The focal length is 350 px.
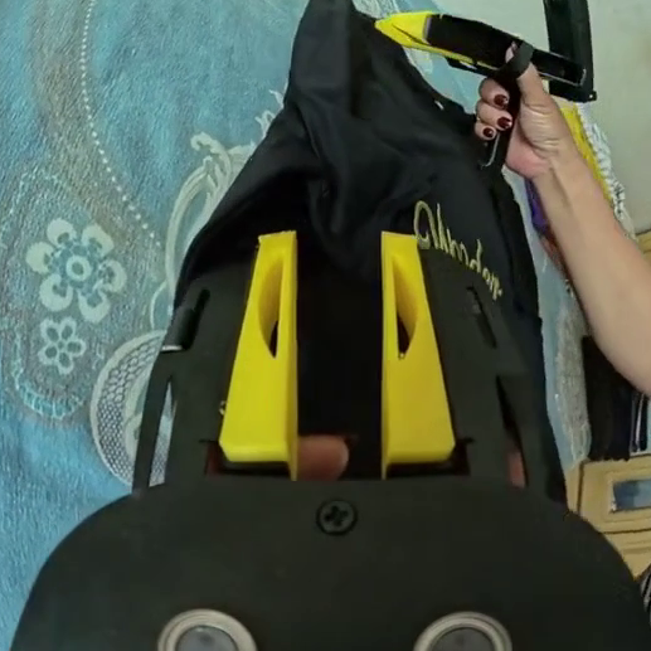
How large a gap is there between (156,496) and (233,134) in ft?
0.771

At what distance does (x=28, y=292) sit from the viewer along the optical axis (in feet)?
0.416

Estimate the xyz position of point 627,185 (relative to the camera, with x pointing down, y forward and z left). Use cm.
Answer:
(-62.3, 130.1, -154.5)

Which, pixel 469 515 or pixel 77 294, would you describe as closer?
pixel 469 515

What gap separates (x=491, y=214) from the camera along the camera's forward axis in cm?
58.3

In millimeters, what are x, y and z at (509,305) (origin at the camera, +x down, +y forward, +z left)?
(-25, 573, -320)

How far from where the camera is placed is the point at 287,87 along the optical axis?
0.253 meters

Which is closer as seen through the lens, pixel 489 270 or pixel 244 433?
pixel 244 433

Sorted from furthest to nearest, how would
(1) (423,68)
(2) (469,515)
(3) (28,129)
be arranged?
1. (1) (423,68)
2. (3) (28,129)
3. (2) (469,515)

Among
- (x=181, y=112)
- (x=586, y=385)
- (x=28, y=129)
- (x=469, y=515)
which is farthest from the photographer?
(x=586, y=385)

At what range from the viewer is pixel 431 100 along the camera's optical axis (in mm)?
487

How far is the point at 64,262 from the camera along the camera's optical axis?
0.460ft

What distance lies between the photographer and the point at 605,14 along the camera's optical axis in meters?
0.573

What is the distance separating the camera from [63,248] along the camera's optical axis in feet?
0.459

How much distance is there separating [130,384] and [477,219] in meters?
0.537

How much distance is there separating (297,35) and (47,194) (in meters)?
0.269

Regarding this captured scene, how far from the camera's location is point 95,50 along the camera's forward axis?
14.7 centimetres

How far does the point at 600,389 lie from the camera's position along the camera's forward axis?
1.112 meters

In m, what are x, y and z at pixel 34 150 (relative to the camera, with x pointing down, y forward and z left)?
(-0.078, 0.127, 0.148)

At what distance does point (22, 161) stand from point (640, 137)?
1.869 metres

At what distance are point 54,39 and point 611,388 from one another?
1629 millimetres

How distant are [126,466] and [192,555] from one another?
12.8 cm

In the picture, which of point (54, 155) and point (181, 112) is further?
point (181, 112)
